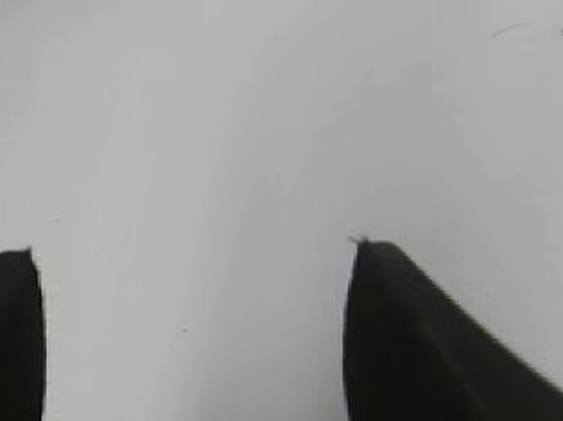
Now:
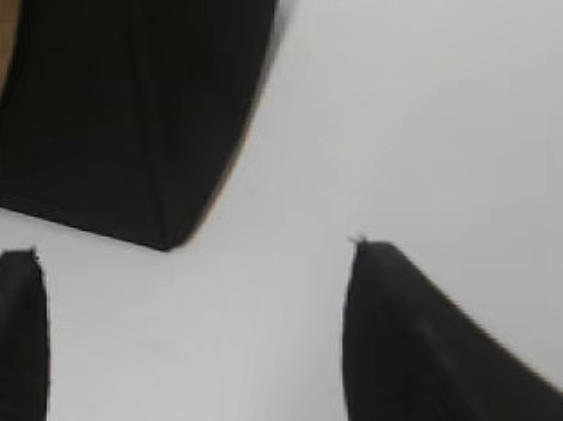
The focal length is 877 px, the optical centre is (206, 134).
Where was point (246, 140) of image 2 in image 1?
out of view
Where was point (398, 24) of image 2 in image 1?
out of view
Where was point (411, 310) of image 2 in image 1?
on the gripper
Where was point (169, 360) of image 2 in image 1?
out of view
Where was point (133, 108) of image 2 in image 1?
out of view
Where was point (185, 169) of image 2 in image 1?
out of view
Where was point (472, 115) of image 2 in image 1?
out of view
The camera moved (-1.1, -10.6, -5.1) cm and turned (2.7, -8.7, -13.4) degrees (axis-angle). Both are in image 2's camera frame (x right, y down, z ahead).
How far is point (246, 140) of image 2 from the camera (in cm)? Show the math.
Same point in image 1: out of view, so can't triangulate
Estimated depth ≈ 44.5 cm
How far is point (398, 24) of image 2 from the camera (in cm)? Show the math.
Same point in image 1: out of view, so can't triangulate
Estimated depth ≈ 46.7 cm
